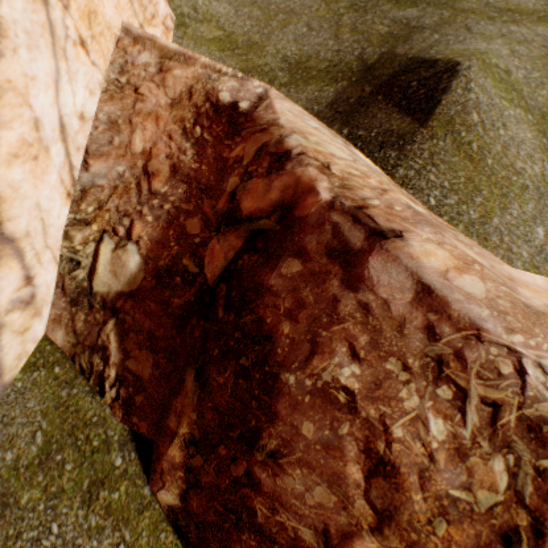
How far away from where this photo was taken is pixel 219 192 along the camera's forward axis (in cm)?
573

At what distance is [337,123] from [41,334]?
18.5 feet

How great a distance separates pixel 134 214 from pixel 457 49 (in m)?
6.45

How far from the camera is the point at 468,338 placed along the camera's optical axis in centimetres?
380

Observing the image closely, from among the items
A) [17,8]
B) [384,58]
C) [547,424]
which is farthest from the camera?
[384,58]

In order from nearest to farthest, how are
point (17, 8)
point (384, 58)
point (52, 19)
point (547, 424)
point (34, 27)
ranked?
point (547, 424) < point (17, 8) < point (34, 27) < point (52, 19) < point (384, 58)

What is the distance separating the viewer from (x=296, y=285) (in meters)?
4.10

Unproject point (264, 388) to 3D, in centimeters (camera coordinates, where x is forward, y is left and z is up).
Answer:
(408, 11, -102)

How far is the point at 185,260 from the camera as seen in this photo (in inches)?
213

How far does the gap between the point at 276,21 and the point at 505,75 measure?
18.2 ft

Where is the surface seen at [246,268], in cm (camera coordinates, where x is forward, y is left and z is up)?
(458, 32, 8)

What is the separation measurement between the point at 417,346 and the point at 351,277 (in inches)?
29.8

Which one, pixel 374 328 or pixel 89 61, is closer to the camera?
pixel 374 328

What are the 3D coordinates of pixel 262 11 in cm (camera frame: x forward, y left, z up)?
(1022, 30, 686)

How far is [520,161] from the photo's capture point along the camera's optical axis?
6348 millimetres

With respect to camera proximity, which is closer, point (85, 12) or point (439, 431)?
point (439, 431)

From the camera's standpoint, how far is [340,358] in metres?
3.85

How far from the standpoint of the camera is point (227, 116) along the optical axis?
6.25 meters

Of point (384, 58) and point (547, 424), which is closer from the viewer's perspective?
point (547, 424)

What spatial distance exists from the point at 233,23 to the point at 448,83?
6.12m

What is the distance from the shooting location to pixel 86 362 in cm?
510

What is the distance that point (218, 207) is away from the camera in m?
5.58

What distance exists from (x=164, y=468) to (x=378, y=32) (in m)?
9.29
